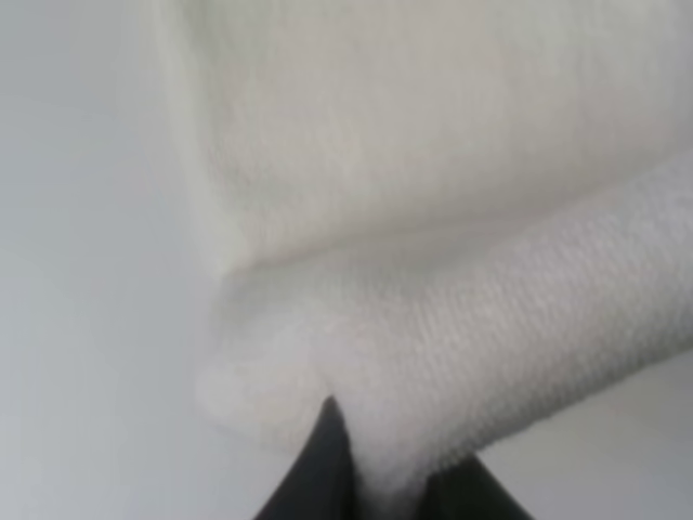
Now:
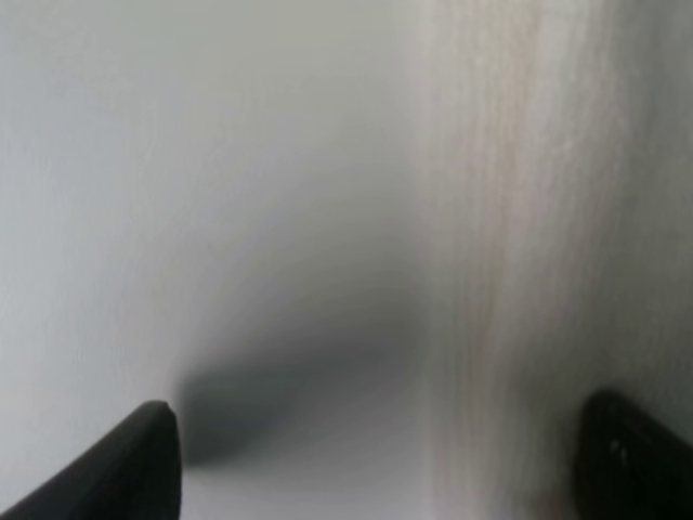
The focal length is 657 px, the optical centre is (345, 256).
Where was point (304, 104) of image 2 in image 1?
out of view
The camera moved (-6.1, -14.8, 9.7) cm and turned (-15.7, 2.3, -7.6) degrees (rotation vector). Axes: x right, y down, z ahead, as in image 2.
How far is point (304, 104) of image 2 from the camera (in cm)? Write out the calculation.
In image 1: out of view, so can't triangulate
Depth ≈ 11.0 cm
